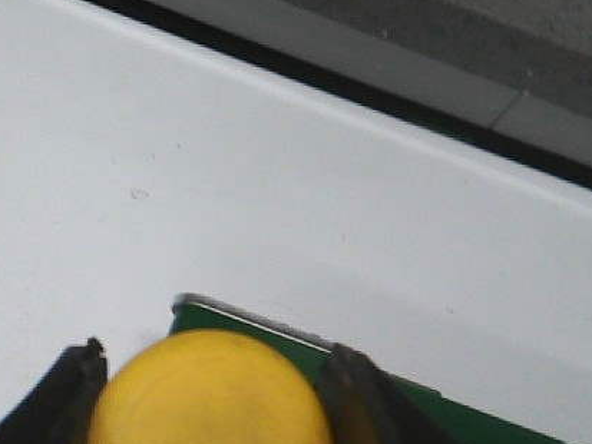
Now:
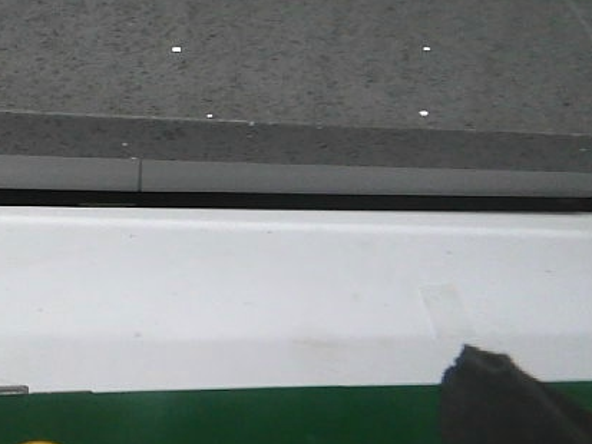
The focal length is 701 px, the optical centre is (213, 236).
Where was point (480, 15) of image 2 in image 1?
out of view
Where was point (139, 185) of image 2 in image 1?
[494, 122]
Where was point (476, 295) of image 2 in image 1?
out of view
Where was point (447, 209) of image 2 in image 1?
out of view
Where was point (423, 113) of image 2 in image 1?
out of view
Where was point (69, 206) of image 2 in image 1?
[400, 121]
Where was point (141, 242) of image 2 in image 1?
[475, 197]
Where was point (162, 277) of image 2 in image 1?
[493, 251]
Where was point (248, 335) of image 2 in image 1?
[584, 368]
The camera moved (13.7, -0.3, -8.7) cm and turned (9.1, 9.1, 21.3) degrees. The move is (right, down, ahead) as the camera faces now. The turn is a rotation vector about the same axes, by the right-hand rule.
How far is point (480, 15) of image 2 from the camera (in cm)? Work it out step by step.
In image 1: out of view, so can't triangulate
Depth ≈ 60.8 cm
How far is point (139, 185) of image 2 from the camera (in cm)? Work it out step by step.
In image 1: (494, 122)
Lens distortion: small
Without the rotation = (494, 122) rotated by (-9.1, -9.1, -21.3) degrees = (333, 166)
Shift in x = 333 - 139 = 194 px
Pixels from centre = 333 - 213 = 120 px
Depth = (focal length * move right - pixels from centre * move ahead) / shift = (701 * 13.7 - 120 * (-8.7)) / 194 = (9603.7 - (-1044)) / 194 = 10647.7 / 194 = 54.9 cm
